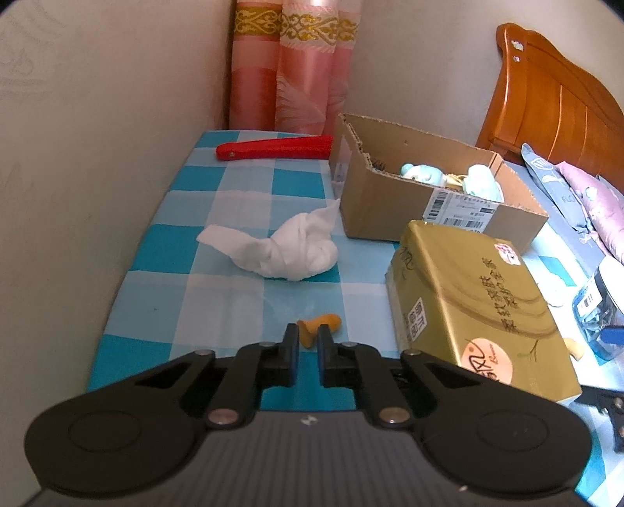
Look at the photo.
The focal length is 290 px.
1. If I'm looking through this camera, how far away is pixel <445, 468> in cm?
4.2 cm.
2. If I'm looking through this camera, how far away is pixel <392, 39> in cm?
78.3 cm.
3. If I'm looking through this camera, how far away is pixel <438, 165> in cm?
32.9 cm.
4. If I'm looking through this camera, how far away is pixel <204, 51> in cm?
29.6 cm.
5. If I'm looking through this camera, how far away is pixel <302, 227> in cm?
19.7 cm.
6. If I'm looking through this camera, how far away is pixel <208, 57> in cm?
31.9 cm.
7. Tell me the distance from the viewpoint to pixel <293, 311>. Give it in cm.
18.8 cm.
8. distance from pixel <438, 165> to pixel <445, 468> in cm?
35.9 cm.
